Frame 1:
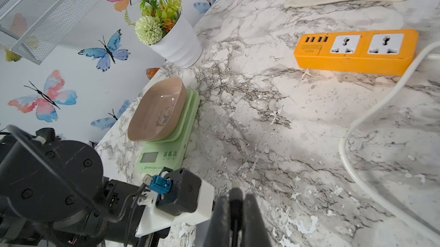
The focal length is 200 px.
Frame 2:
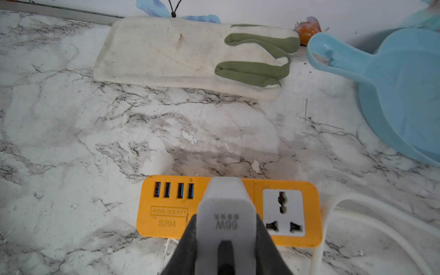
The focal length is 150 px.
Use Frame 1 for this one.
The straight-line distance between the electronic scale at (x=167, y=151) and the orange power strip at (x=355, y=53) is 368 millimeters.
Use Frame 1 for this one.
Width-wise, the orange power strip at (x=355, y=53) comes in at 58 millimeters.
